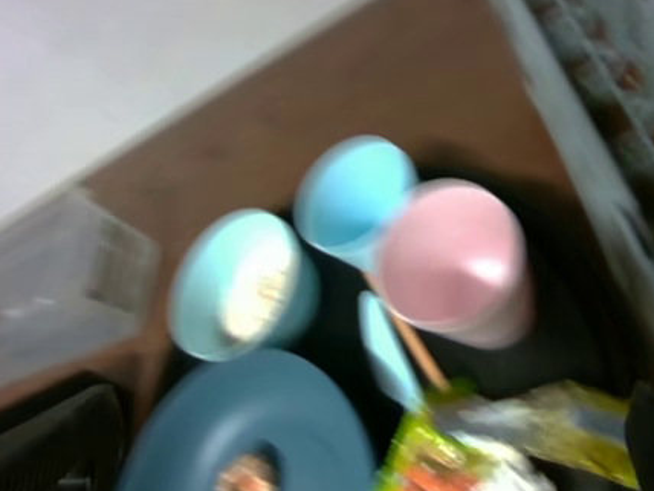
Looking at this frame, should the TCP go left to align with the light-blue cup at (245,228)?
Answer: Yes.
After going 20 inches forward, am I still short of the light-blue cup at (245,228)?
Answer: No.
